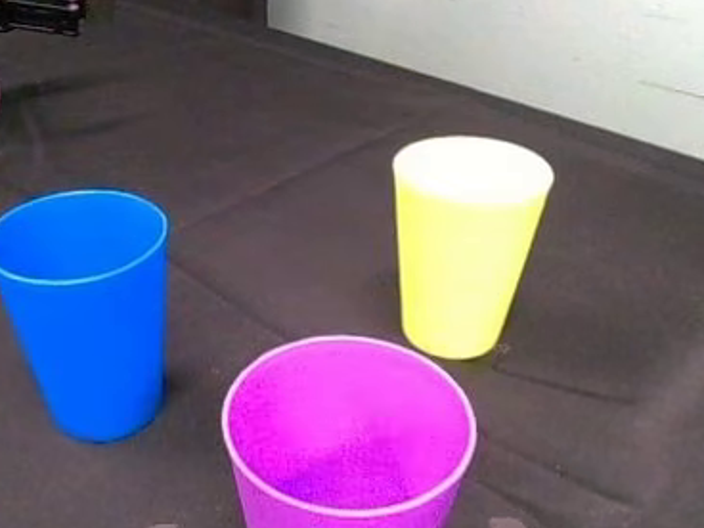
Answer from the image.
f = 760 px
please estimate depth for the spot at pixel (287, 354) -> about 20.9 centimetres
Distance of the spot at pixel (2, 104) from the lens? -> about 57.0 centimetres
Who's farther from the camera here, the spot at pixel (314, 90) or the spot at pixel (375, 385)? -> the spot at pixel (314, 90)
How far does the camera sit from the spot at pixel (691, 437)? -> about 30.8 centimetres
